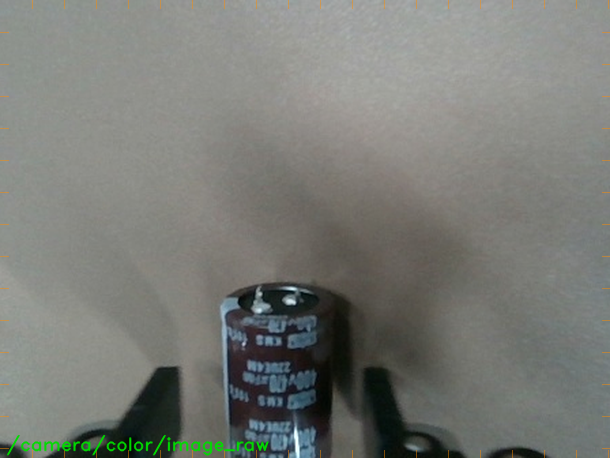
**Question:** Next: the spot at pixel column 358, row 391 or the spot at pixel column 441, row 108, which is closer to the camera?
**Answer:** spot at pixel column 441, row 108

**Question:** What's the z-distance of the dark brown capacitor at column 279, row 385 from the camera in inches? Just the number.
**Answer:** 5.0

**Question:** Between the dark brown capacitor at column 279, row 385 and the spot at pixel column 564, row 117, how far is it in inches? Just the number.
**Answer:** 3.7

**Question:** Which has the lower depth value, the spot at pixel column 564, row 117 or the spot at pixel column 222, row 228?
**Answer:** spot at pixel column 564, row 117

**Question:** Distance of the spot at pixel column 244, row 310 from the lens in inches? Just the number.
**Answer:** 5.2

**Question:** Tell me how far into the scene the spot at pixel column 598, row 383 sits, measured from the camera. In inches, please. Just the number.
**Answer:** 5.5

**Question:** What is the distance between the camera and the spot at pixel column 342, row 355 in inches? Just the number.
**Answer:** 6.1

